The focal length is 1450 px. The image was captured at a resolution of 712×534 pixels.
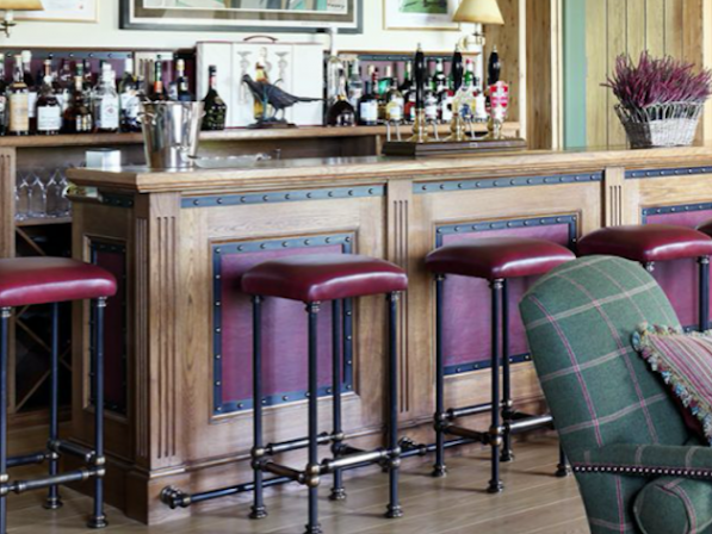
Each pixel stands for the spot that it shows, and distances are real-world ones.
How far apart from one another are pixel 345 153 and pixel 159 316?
8.48 ft

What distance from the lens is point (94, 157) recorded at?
4.82 metres

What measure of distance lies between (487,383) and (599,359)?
7.47ft

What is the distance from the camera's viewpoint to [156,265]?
14.2 feet

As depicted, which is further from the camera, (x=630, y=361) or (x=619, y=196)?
(x=619, y=196)

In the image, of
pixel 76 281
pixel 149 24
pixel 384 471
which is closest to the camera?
pixel 76 281

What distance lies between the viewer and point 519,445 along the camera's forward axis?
5.26 m

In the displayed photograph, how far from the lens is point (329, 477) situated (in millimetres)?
4871

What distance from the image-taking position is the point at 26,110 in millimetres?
5646

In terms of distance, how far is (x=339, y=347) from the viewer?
444 centimetres

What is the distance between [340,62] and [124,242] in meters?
2.57

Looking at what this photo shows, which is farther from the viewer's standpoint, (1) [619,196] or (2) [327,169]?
(1) [619,196]

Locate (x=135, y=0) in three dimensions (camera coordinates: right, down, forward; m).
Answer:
(-0.93, -1.12, 6.17)

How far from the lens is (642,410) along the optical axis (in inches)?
117

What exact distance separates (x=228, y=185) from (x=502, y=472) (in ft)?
4.52

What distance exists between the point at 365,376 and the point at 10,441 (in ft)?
4.97

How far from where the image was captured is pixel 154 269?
14.2 ft

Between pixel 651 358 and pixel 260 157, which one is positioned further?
pixel 260 157

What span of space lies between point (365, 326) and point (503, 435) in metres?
0.58

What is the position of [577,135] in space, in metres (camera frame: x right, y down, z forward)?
(1.19, -0.71, 7.76)

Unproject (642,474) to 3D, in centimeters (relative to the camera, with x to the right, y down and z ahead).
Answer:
(56, 41, 281)

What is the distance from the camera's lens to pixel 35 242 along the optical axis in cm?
568

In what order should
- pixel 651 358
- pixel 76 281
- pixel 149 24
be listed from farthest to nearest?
pixel 149 24, pixel 76 281, pixel 651 358
